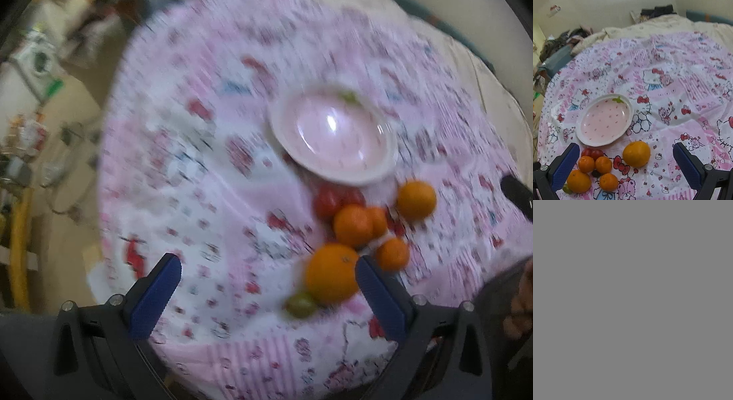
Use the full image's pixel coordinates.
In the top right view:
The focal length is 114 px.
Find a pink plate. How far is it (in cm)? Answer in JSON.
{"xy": [604, 120], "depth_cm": 36.8}
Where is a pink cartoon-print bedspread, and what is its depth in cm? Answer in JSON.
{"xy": [686, 103], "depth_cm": 29.4}
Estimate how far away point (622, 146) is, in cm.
28.4
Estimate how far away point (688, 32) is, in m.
0.614
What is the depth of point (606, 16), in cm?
112.7
